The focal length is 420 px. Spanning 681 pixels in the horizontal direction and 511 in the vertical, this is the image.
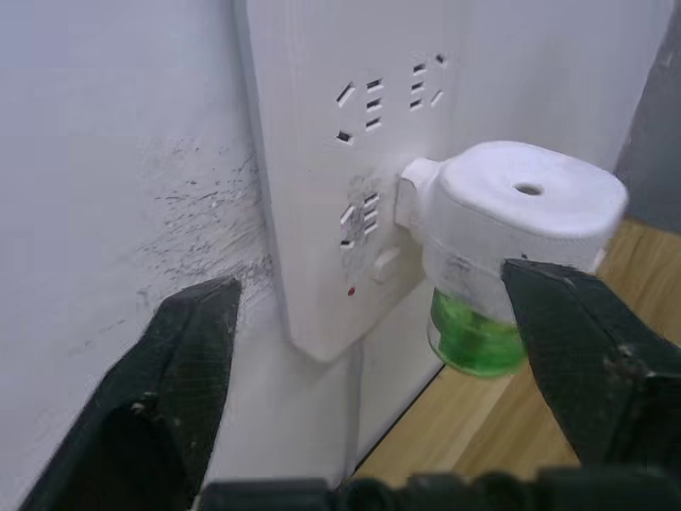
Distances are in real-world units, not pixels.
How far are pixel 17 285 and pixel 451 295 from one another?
0.423 ft

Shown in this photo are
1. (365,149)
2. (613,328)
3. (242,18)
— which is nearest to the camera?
(613,328)

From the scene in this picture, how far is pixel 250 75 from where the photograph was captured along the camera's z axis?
11.4 cm

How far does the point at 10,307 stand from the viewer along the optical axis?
104 millimetres

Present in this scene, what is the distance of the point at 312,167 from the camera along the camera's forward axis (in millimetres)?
135

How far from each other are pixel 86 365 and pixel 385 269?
0.380 ft

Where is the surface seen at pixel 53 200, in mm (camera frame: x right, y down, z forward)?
(-70, -14, 101)

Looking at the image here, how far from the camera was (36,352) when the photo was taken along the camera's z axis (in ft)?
0.37

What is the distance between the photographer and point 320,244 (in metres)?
0.15

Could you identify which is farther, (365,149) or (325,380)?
(325,380)

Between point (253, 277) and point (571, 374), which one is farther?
point (253, 277)

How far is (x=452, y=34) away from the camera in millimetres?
154

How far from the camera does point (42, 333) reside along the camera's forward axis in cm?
11.3

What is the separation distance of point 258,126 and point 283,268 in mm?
54

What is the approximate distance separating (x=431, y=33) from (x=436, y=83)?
0.02 meters

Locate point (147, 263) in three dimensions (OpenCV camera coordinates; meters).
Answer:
(-0.059, 0.002, 0.127)

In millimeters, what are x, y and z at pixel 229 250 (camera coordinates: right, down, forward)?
(-39, -2, 146)

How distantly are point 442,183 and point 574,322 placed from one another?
7.3 cm

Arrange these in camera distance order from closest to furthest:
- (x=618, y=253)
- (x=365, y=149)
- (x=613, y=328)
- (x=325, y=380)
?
(x=613, y=328), (x=365, y=149), (x=325, y=380), (x=618, y=253)

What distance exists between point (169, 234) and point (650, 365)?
0.12 meters

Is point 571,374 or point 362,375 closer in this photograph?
point 571,374

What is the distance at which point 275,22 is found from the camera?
0.11 metres

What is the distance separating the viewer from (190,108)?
0.378ft
